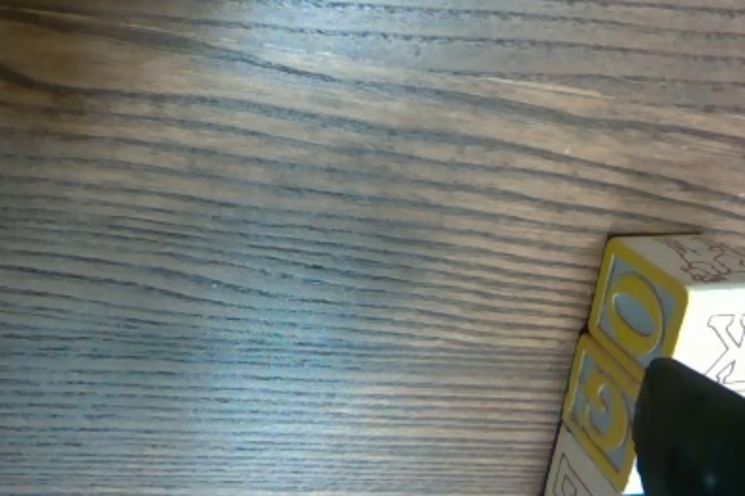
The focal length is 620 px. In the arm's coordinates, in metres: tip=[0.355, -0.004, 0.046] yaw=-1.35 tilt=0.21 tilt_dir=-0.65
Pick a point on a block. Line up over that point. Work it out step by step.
Block: at (694, 305)
Spot straight below the gripper: (265, 245)
Offset right in the picture ≈ 0.092 m
Offset up in the picture ≈ -0.007 m
Picture right, in the arm's axes = (cos(yaw), sin(yaw)) = (cos(-1.35), sin(-1.35)) = (0.219, -0.976)
Picture up, in the arm's axes = (-sin(yaw), cos(yaw)) = (0.976, 0.219)
Move = offset right × picture right + offset up × picture up = 0.092 × (0.219, -0.976) + (-0.007) × (0.976, 0.219) = (0.013, -0.091) m
Target = tip + move = (0.355, -0.004) + (0.013, -0.091) = (0.368, -0.095) m
Length of the move = √(0.013² + (-0.091)²) = 0.092 m
Already lined up (within 0.02 m)? 0.092 ≥ 0.02, so no
